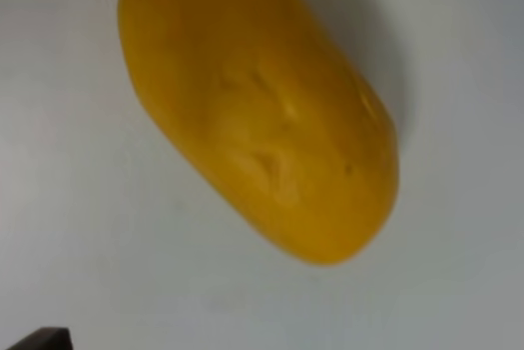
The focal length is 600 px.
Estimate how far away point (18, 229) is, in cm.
20.3
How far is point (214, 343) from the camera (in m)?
0.242
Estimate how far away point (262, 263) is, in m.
0.229
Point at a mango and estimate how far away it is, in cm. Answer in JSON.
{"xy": [239, 74], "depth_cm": 15.4}
